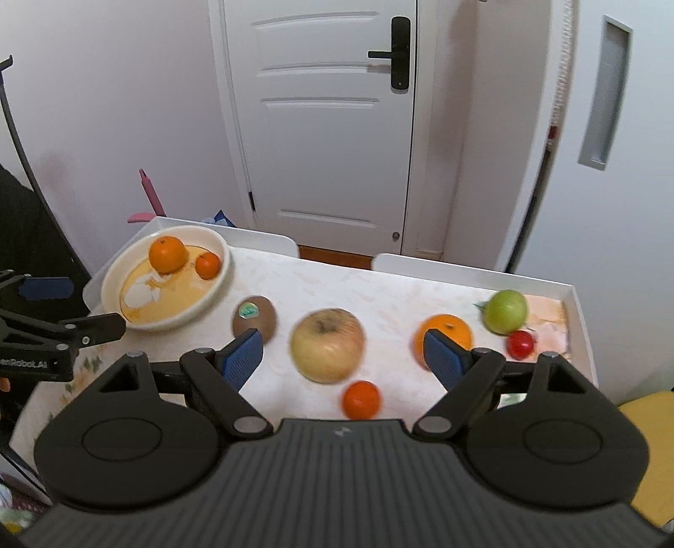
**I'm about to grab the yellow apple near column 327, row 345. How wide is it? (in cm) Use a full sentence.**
The physical width of the yellow apple near column 327, row 345 comes out to 7.1 centimetres.

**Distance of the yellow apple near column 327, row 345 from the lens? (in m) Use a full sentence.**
The range from the camera to the yellow apple near column 327, row 345 is 0.268 metres.

